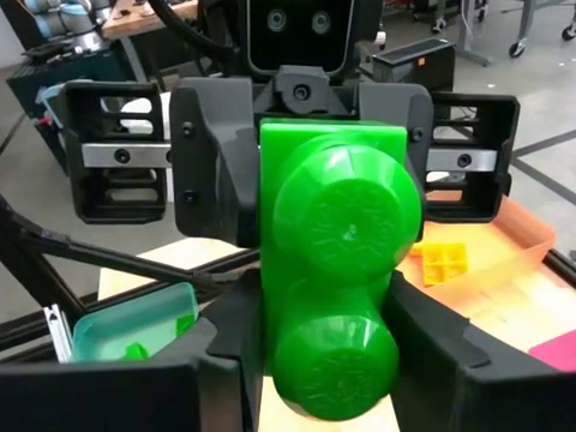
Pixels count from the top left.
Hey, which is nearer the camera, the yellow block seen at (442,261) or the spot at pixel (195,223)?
The spot at pixel (195,223) is closer to the camera.

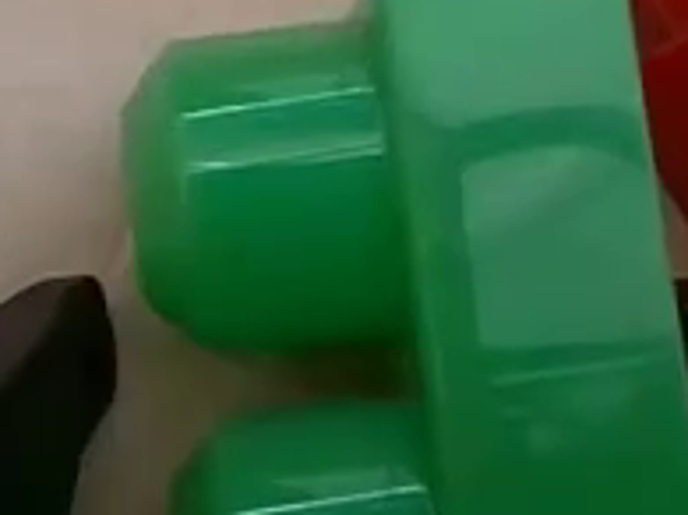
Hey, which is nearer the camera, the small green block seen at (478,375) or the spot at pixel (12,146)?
The small green block seen at (478,375) is closer to the camera.

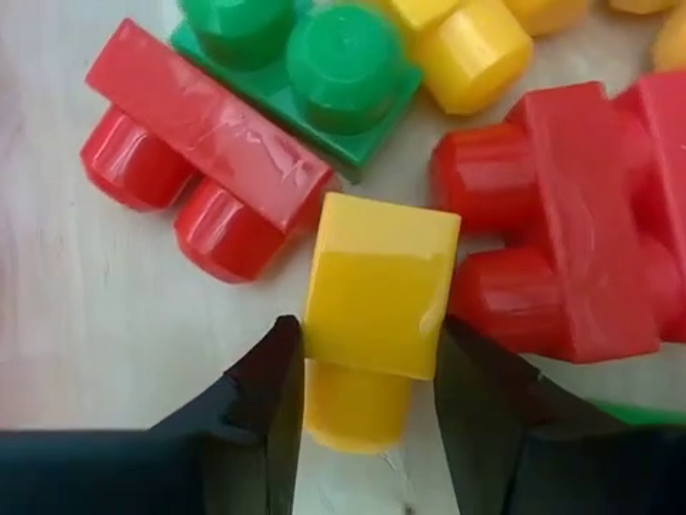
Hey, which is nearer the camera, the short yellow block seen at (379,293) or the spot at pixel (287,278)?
The short yellow block seen at (379,293) is closer to the camera.

